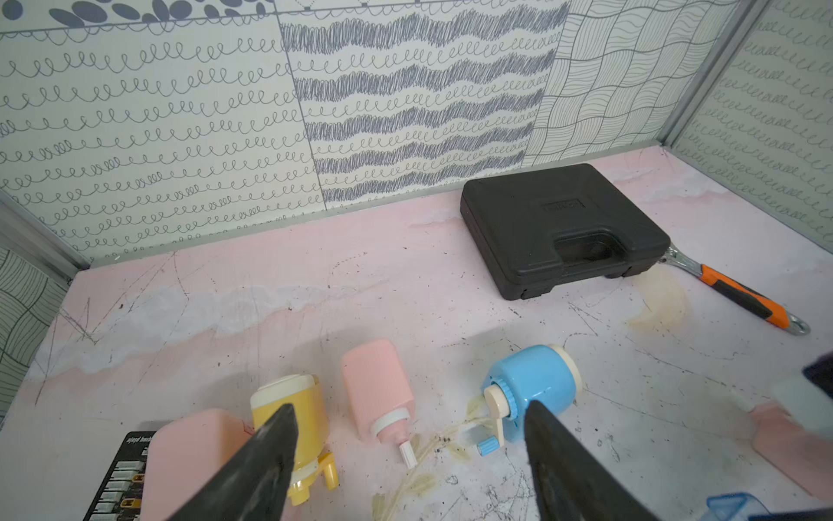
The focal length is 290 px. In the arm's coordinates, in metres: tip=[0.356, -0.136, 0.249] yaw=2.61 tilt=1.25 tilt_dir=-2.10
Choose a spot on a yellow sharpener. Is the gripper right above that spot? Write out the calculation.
Yellow sharpener: at (296, 389)
Where the gripper would land: (414, 509)
Offset right in the image ≈ -0.096 m
Offset up in the image ≈ 0.063 m
Image right, in the arm's axes = (cos(yaw), sin(yaw)) = (cos(2.61), sin(2.61)) = (-0.862, 0.507)
Image up, in the arm's axes = (-sin(yaw), cos(yaw)) = (-0.507, -0.862)
Move = offset right × image right + offset up × image up = -0.096 × (-0.862, 0.507) + 0.063 × (-0.507, -0.862) = (0.051, -0.103) m
Goal = tip + move = (0.356, -0.136) + (0.051, -0.103) = (0.407, -0.239) m
Length of the move = √(0.051² + (-0.103)²) = 0.115 m
Lined up (within 0.02 m)? 0.115 ≥ 0.02, so no
